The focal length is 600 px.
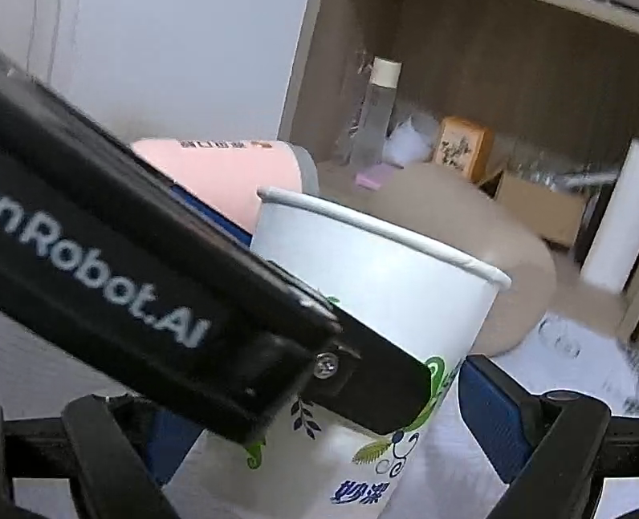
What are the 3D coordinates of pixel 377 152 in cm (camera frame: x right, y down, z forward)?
(8.6, -15.8, 87.5)

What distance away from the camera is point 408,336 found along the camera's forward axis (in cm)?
11.8

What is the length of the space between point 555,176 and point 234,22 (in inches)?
28.08

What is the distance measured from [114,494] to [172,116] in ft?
4.213

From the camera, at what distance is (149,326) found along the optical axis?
62 mm

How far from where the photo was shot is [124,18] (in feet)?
4.069

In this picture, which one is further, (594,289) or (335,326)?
(594,289)

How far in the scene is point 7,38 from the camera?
1.174m

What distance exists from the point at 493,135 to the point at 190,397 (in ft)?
2.856

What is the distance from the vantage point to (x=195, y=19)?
116.6 cm

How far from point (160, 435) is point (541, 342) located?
28.8 cm

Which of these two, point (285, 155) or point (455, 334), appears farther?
point (285, 155)

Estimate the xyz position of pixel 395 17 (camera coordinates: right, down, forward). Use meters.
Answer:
(0.117, -0.377, 0.873)

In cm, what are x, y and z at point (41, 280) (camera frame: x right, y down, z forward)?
(-2.9, 0.2, 5.7)

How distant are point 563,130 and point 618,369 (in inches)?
23.41

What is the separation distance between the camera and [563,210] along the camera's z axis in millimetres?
719

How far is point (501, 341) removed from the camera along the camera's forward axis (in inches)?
11.80

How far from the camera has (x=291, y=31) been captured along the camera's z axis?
1083 millimetres

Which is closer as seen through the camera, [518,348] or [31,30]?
[518,348]

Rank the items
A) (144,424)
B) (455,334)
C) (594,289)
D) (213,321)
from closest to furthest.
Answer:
1. (213,321)
2. (144,424)
3. (455,334)
4. (594,289)

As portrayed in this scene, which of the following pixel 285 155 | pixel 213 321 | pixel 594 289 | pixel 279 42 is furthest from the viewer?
pixel 279 42

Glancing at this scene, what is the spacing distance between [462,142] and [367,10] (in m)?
0.233

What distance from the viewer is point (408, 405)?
11.9cm
